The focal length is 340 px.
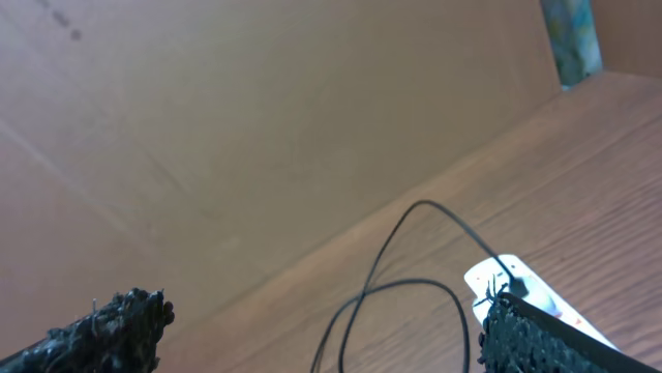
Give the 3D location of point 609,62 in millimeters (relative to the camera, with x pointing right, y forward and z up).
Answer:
(480, 566, 208)

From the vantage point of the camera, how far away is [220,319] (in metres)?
0.690

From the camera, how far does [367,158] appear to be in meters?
0.615

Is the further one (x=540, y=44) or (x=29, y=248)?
(x=29, y=248)

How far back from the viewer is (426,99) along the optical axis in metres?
0.582

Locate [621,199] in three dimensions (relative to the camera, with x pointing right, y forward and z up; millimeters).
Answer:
(353, 400, -17)

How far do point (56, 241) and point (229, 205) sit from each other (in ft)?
1.073

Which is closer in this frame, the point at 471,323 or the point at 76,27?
the point at 471,323

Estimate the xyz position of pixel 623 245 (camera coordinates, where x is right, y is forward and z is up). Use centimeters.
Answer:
(32.0, 36.0, -6.5)

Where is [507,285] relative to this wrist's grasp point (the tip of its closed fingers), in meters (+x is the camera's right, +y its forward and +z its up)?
(0.189, 0.256, -0.071)

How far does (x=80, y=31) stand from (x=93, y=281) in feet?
1.520

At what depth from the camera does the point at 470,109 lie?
1.958 ft

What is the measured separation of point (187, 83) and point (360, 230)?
1.301 feet

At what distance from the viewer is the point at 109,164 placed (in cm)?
56.8

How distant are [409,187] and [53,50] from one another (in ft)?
2.016

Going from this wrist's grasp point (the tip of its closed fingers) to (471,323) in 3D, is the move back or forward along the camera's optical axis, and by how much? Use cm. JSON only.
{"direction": "forward", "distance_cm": 29.5}

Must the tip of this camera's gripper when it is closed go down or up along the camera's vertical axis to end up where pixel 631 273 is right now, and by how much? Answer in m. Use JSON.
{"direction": "down", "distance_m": 0.054}

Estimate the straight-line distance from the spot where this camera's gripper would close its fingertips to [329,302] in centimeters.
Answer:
48.2

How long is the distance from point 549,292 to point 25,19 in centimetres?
74.8

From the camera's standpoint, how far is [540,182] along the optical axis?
0.487 meters

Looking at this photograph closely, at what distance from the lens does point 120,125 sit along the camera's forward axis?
1.782 feet

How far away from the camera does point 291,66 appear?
21.04 inches

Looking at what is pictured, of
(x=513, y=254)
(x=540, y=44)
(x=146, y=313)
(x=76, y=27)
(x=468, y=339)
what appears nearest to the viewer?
(x=146, y=313)

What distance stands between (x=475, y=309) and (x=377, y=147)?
1.092 ft

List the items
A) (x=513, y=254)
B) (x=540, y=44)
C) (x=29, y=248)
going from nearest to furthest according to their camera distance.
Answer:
(x=513, y=254) → (x=540, y=44) → (x=29, y=248)

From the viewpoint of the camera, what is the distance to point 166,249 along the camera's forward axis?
25.54 inches

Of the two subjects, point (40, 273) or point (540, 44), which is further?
point (40, 273)
